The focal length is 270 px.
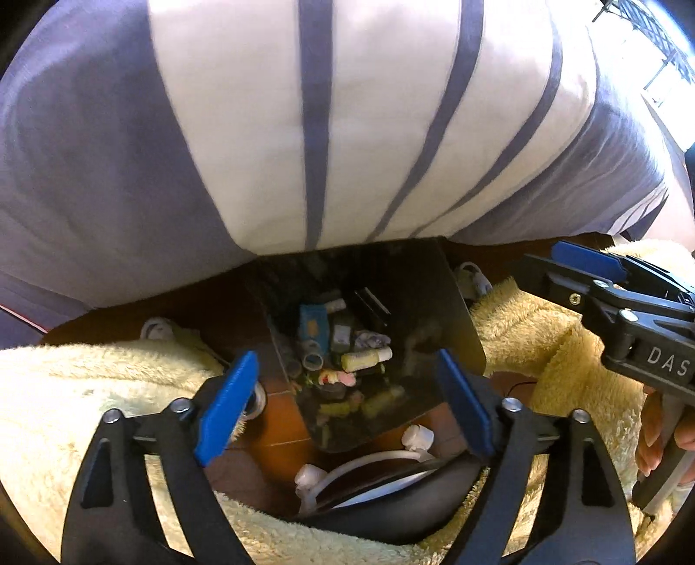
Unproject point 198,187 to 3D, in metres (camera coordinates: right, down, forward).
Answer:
(-0.064, -0.039, 0.097)

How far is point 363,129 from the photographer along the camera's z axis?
9.3cm

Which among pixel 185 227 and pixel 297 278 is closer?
pixel 185 227

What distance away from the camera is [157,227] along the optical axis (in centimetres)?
11.0

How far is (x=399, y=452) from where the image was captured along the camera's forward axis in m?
0.353

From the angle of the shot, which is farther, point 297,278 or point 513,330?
point 297,278

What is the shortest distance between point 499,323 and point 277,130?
1.098 ft

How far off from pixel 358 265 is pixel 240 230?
0.313 m

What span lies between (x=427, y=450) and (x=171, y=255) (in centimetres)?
46.6

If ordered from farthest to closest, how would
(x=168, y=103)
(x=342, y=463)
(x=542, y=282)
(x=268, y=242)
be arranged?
(x=342, y=463) → (x=268, y=242) → (x=542, y=282) → (x=168, y=103)

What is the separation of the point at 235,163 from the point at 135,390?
0.646 feet

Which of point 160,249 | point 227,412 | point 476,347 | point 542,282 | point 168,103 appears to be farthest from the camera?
point 476,347

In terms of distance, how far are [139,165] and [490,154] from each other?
16.6cm

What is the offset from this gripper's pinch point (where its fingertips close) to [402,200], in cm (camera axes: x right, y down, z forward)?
(3.4, -8.4, 2.8)

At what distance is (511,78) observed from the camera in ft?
0.235

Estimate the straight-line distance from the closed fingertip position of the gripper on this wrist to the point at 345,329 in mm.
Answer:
311

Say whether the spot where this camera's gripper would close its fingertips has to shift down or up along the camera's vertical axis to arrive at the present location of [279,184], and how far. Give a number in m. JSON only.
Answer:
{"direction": "up", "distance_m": 0.077}

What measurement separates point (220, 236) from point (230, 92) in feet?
0.291

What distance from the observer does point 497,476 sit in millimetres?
43

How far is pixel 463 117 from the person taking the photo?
0.306 feet

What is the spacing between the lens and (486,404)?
7.1 cm

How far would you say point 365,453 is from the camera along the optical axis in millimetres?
388

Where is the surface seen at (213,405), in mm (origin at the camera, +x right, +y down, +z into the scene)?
(-45, 42, 74)

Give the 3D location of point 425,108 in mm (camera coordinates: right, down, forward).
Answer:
(30, -68, 87)

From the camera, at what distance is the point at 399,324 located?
400mm

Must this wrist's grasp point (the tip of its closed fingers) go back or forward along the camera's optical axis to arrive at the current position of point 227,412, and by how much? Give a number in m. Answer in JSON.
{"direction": "back", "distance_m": 0.051}

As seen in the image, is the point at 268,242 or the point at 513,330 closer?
the point at 268,242
